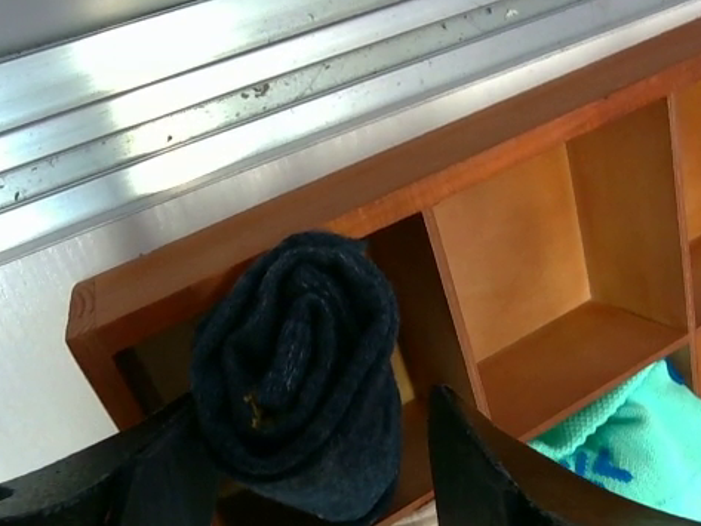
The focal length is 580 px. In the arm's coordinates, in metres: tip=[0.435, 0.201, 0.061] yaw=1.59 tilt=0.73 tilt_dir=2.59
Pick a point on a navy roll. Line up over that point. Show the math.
Navy roll: at (295, 391)
Where the gripper would land: (327, 394)
Gap right in the image ≈ -0.016 m
Gap up in the image ≈ 0.011 m
Image right, in the arm's axes = (cos(yaw), sin(yaw)) = (cos(1.59), sin(1.59)) = (-0.019, 1.000)
Image up, in the arm's axes = (-sin(yaw), cos(yaw)) = (-1.000, -0.019)
Move = gap right × image right + gap up × image up = -0.016 × (-0.019, 1.000) + 0.011 × (-1.000, -0.019) = (-0.011, -0.016) m
Target = tip + move = (0.435, 0.201) + (-0.011, -0.016) = (0.424, 0.185) m
Length of the move = √((-0.011)² + (-0.016)²) = 0.019 m
Lined up before moving (within 0.02 m)? 0.019 < 0.02, so yes
